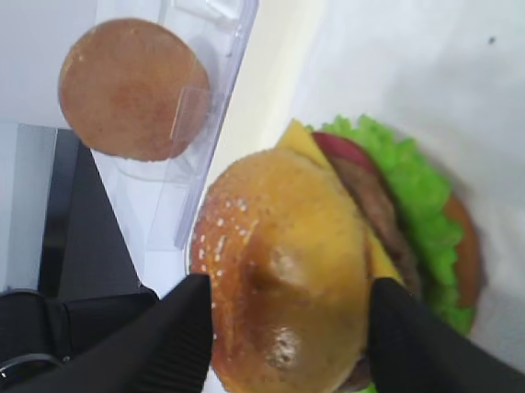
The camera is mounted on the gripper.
In gripper coordinates, how is the bun at <127, 71> offset from the fingertips?
Answer: 0.107 metres to the left, then 0.042 metres up, then 0.198 metres forward
